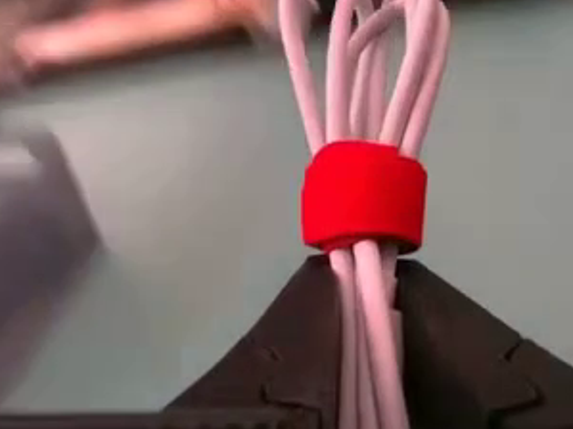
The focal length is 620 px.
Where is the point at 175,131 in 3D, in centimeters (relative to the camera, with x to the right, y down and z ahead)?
(-10.3, -7.8, 57.9)

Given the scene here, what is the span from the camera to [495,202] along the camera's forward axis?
1.330ft

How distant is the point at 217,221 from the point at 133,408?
154mm

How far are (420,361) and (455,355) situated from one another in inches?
0.45

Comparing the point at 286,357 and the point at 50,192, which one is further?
the point at 50,192

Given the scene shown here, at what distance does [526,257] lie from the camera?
0.364 meters

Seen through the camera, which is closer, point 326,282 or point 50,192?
point 326,282

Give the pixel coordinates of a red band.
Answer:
(363, 194)

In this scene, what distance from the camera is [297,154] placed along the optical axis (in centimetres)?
50.5

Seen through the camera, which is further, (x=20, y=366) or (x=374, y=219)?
(x=20, y=366)

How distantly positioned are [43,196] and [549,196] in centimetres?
32.4

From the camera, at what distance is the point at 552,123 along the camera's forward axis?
1.480ft

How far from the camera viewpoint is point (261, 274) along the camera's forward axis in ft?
1.349

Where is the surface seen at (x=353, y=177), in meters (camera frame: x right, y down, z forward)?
(0.010, -0.006, 0.094)

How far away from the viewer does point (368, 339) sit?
8.8cm

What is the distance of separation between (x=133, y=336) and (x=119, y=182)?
18.0 centimetres

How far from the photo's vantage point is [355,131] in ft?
0.356

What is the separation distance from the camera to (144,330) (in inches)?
15.78
